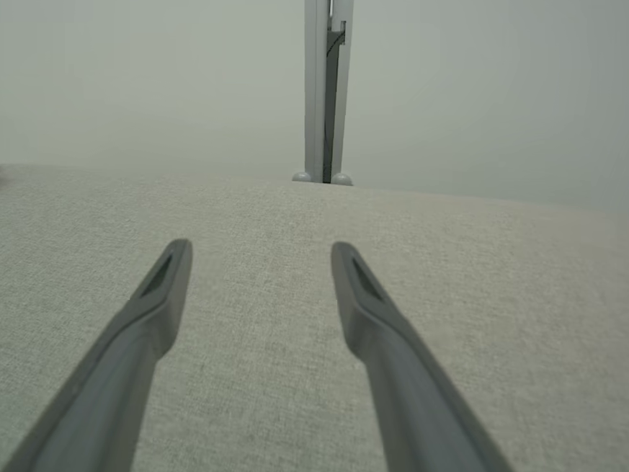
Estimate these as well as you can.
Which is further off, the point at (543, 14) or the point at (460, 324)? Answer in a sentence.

I think the point at (543, 14).

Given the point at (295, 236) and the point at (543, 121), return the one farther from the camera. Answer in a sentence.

I'd go with the point at (543, 121).

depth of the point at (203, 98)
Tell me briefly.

Estimated at 65.3 cm.

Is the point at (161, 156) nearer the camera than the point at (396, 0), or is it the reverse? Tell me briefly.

The point at (396, 0), by the look of it.

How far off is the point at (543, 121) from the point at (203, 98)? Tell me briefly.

Best guess: 58.0 cm.

